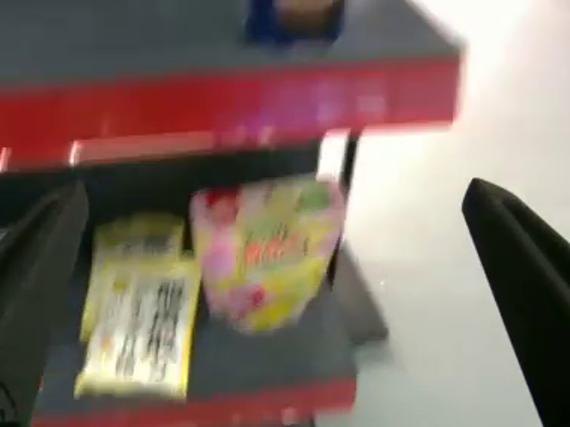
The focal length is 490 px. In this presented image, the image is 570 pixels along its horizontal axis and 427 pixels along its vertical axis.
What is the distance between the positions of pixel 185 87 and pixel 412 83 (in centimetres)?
13.2

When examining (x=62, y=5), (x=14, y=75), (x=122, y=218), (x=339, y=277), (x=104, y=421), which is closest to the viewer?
(x=14, y=75)

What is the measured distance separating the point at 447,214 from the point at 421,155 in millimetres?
248

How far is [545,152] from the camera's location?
5.888ft

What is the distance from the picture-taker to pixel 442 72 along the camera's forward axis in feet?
0.987

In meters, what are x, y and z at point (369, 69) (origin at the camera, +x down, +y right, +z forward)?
(-0.082, 0.048, 0.289)

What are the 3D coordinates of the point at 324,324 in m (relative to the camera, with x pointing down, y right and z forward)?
(0.147, 0.051, 0.662)

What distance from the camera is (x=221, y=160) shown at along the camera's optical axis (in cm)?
71.3

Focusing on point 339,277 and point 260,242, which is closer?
point 260,242

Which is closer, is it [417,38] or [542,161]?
[417,38]

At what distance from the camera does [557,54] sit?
2.170m

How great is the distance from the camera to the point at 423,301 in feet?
4.304

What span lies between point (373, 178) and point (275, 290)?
41.27 inches

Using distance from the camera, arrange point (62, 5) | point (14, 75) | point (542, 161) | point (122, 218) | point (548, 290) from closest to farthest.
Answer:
1. point (548, 290)
2. point (14, 75)
3. point (62, 5)
4. point (122, 218)
5. point (542, 161)

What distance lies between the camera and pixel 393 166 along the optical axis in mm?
1632

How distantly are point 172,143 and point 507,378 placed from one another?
3.817ft

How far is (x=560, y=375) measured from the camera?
0.301 ft

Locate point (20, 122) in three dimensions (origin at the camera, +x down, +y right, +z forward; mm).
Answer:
(-49, -143, 255)

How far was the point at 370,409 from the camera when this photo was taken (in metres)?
1.102

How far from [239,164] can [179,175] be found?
0.090m

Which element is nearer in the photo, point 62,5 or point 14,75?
point 14,75

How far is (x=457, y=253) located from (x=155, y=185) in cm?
99.2

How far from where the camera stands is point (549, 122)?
190.2 centimetres
